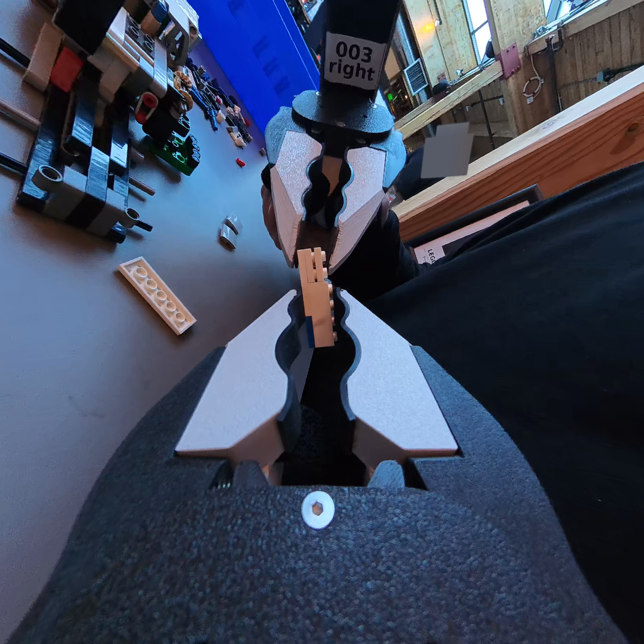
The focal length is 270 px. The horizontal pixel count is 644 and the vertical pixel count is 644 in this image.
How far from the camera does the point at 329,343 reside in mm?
133

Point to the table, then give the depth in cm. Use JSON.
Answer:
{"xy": [87, 366], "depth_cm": 12.0}

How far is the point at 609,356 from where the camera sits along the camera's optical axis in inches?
7.06

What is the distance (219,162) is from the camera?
0.923 ft

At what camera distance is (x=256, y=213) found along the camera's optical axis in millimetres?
309

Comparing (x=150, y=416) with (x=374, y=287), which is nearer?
(x=150, y=416)

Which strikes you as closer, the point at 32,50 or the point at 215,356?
the point at 215,356

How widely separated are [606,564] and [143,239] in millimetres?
313

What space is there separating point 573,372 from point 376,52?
0.26 metres

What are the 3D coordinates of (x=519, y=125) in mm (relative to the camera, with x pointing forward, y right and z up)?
(4154, 3029, 3024)

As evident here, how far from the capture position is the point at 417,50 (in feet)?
16.26

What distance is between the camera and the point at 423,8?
4674mm

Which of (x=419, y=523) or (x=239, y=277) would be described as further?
(x=239, y=277)

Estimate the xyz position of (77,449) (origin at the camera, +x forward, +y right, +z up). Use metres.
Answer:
(0.107, -0.097, -0.051)

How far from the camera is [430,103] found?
4867mm

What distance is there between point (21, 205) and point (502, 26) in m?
5.91

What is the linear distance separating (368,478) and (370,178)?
214 millimetres

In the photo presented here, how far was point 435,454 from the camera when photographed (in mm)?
63
